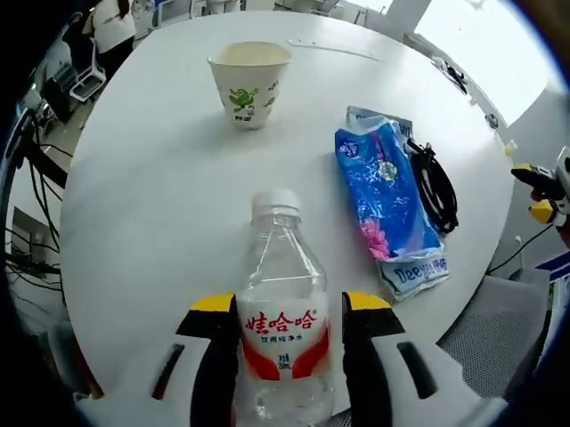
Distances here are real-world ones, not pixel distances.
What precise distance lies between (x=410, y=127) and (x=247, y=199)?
23.0 cm

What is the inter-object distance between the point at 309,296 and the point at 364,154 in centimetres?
14.0

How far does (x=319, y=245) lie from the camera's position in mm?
152

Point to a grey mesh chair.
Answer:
(499, 333)

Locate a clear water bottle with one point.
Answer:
(283, 294)

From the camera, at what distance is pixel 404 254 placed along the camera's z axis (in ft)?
0.41

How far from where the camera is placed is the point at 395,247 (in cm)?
13.3

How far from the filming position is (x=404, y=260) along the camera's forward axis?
0.390 ft

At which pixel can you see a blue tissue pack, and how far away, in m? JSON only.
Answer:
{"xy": [389, 201], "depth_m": 0.150}

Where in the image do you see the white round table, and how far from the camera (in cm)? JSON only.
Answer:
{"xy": [160, 222], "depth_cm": 13.5}

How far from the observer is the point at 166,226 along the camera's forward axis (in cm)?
13.5

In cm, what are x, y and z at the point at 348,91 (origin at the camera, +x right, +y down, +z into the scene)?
(9.1, -19.1, 24.3)

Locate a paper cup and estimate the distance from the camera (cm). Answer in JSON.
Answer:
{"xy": [250, 82], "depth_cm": 12.2}

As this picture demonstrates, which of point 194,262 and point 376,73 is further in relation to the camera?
point 376,73

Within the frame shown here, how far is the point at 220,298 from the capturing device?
95mm

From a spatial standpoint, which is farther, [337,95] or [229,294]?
[337,95]

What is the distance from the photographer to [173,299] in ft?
0.38

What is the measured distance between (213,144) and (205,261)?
0.372ft

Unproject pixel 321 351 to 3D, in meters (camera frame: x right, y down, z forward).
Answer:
(0.016, 0.074, 0.078)

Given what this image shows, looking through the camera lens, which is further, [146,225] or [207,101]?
[207,101]

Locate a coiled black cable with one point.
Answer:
(436, 186)

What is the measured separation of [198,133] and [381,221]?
0.20 m

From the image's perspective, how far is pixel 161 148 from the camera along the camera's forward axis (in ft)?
0.52
